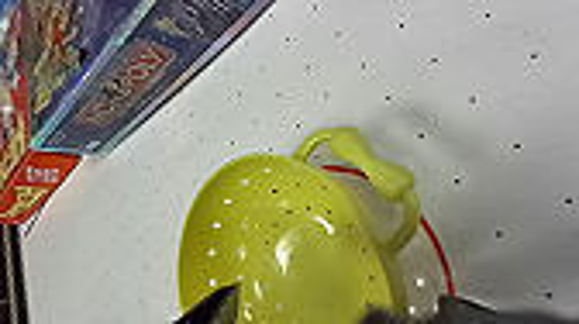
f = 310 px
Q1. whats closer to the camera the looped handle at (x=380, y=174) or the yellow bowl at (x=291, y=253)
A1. looped handle

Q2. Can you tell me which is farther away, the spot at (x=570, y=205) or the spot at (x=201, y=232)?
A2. spot at (x=201, y=232)

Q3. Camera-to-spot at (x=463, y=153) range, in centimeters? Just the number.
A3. 13.3

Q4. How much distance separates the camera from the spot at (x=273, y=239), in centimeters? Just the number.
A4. 18.4

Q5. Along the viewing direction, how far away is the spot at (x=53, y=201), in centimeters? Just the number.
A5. 44.6

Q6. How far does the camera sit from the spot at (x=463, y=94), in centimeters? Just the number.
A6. 13.4

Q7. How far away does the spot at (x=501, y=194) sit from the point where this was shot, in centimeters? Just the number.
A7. 12.4

